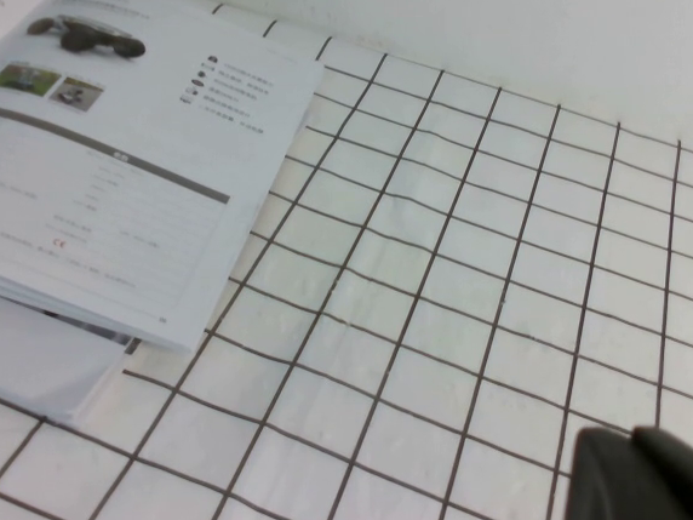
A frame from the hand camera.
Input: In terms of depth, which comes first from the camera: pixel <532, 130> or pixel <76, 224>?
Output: pixel <76, 224>
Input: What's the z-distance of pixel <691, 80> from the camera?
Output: about 0.561 m
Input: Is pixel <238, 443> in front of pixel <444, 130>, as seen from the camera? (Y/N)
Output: Y
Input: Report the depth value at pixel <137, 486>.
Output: about 0.334 m
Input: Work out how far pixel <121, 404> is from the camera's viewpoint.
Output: about 0.360 m
